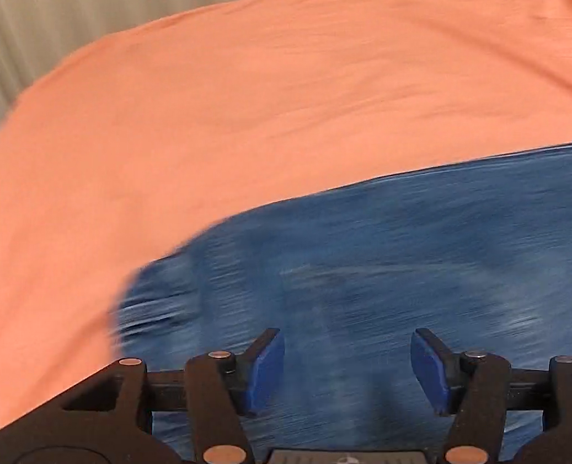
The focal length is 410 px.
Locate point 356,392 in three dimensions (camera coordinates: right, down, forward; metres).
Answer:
(0.033, 0.079, 0.190)

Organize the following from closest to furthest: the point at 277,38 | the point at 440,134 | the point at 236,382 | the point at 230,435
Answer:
1. the point at 230,435
2. the point at 236,382
3. the point at 440,134
4. the point at 277,38

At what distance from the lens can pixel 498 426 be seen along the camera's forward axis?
63 millimetres

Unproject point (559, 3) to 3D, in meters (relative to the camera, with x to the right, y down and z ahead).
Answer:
(0.466, -0.418, 0.525)

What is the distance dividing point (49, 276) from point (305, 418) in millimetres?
254

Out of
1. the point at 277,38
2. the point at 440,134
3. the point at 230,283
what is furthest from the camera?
the point at 277,38

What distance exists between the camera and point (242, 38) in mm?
554

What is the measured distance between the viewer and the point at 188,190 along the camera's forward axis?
35.1 cm

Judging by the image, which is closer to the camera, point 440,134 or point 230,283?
point 230,283

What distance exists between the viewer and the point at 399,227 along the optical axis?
0.869 ft

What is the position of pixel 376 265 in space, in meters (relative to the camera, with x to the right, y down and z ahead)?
(0.054, 0.020, 0.240)

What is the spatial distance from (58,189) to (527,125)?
0.483 meters

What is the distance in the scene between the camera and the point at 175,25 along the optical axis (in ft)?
2.129

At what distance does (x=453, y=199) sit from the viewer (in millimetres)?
276

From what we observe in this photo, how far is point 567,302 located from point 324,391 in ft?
0.520

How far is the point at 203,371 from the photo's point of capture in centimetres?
9.5

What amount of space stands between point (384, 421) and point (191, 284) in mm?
135

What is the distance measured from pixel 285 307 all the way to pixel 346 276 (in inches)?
1.57

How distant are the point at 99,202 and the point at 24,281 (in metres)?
0.103

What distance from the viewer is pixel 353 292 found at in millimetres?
230

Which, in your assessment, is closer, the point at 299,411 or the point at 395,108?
the point at 299,411

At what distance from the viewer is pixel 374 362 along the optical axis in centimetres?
19.9

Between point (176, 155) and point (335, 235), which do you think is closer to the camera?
point (335, 235)
